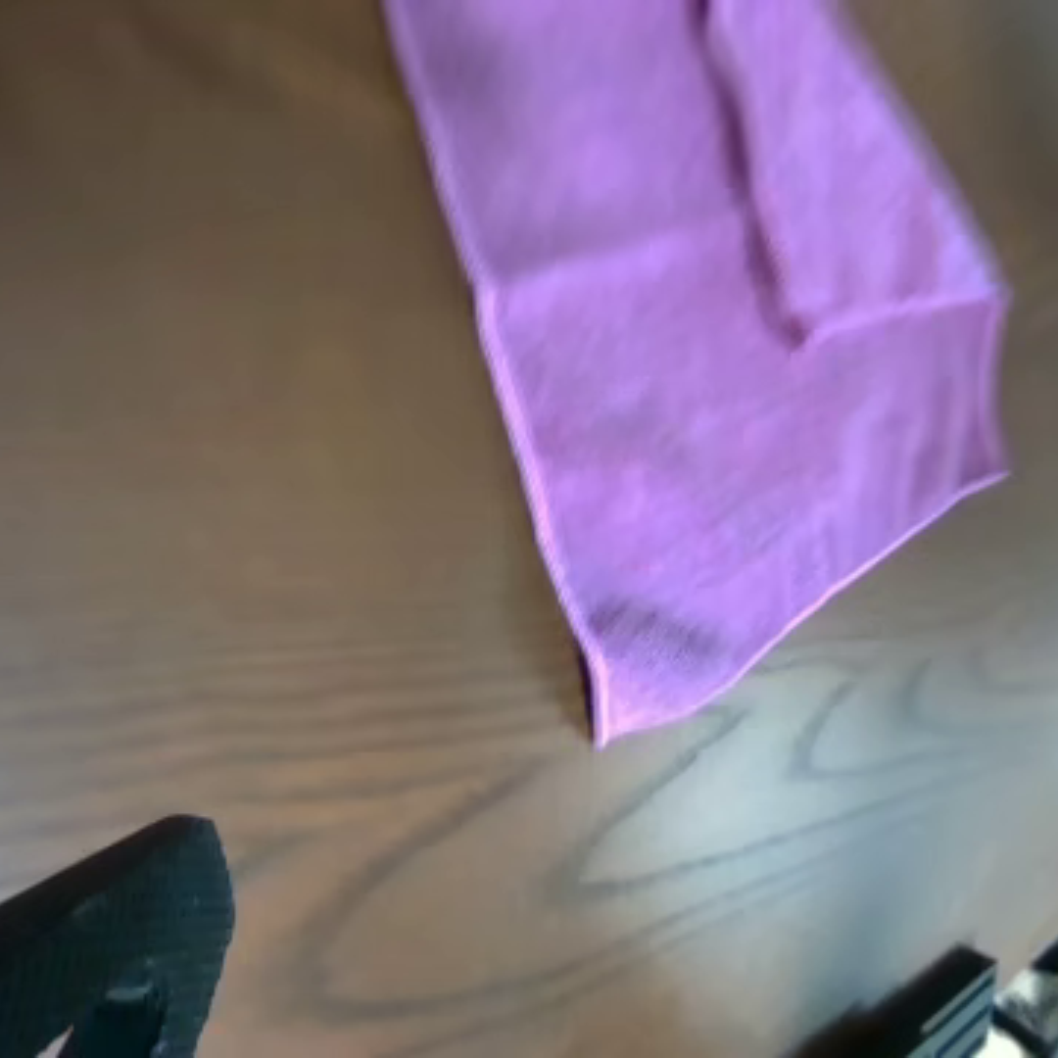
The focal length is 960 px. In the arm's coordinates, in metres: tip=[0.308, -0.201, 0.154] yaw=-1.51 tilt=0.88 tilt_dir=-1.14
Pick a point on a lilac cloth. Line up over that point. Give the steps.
Lilac cloth: pixel (739, 289)
Spot straight below the gripper: (71, 589)
Error right in the image ≈ 0.221 m
Error up in the image ≈ 0.076 m
Image right, in the arm's axes = (cos(yaw), sin(yaw)) = (cos(-1.51), sin(-1.51)) = (0.061, -0.998)
Image up, in the arm's axes = (-sin(yaw), cos(yaw)) = (0.998, 0.061)
Move = error right * image right + error up * image up = 0.221 * (0.061, -0.998) + 0.076 * (0.998, 0.061) = (0.089, -0.216) m
Target = tip + move = (0.308, -0.201) + (0.089, -0.216) = (0.397, -0.417) m
Length of the move = sqrt(0.089^2 + (-0.216)^2) = 0.234 m
Lined up before the move (within 0.02 m)? 0.234 >= 0.02, so no
